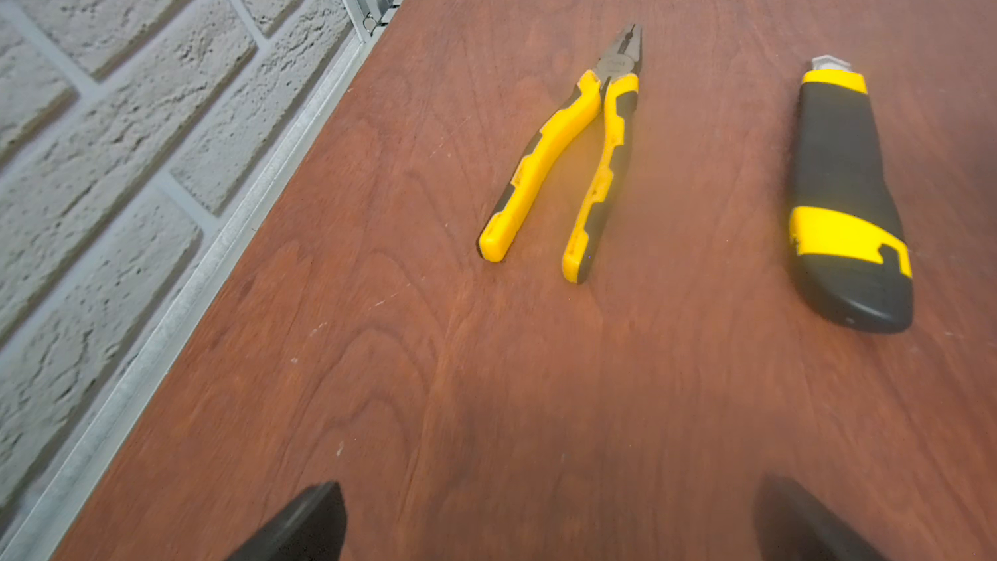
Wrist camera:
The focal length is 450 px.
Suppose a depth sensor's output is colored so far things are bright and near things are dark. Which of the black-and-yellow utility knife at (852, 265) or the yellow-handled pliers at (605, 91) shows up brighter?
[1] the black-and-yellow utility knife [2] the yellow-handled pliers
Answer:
[2]
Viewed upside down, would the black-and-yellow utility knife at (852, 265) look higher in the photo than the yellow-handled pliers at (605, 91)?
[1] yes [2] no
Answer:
[1]
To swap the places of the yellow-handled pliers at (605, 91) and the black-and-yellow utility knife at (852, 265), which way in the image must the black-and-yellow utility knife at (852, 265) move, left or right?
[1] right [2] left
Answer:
[2]
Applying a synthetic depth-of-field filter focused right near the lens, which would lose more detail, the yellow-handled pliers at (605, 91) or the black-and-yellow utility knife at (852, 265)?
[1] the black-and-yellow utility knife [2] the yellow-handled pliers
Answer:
[2]
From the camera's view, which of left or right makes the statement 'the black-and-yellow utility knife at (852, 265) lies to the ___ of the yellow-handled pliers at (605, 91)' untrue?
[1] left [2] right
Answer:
[1]
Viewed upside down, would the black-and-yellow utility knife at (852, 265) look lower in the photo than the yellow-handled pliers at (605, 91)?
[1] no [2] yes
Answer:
[1]
